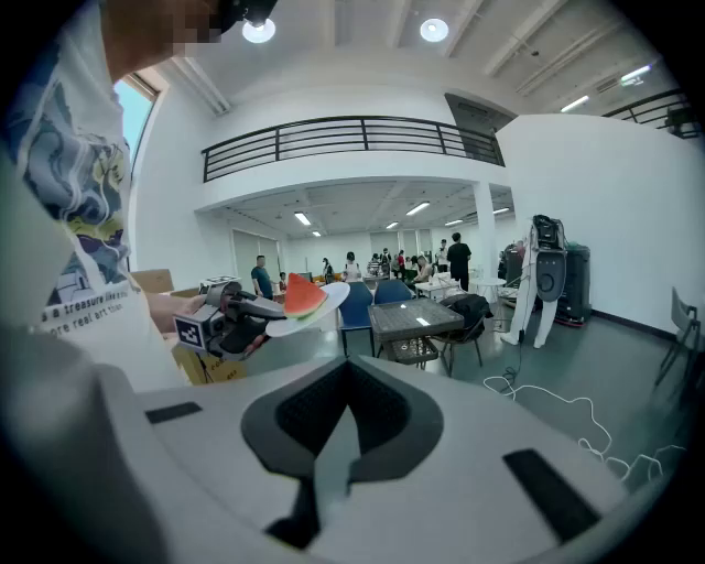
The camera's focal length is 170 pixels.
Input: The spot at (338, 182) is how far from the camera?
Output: Depth: 250.7 cm.
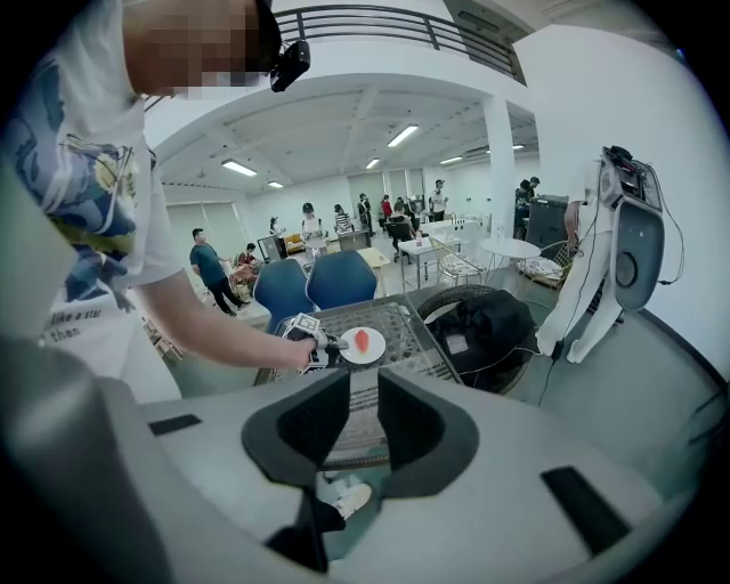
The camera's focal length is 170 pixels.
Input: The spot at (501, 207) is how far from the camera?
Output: Depth: 183.0 cm.
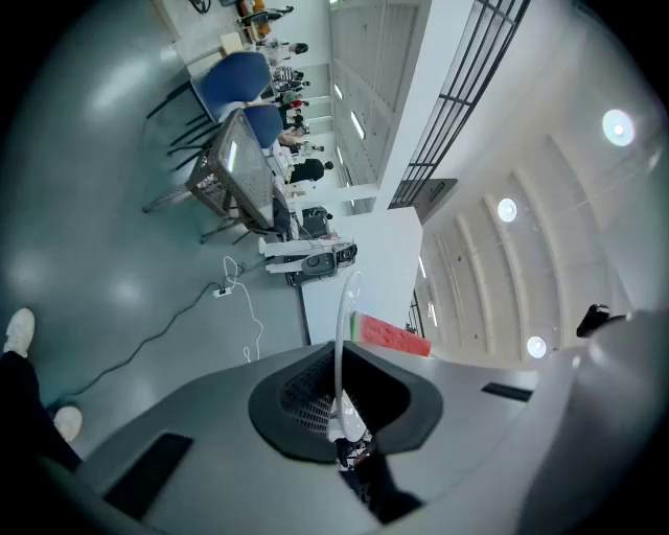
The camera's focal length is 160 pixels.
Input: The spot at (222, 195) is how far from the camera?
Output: Depth: 104.1 cm.
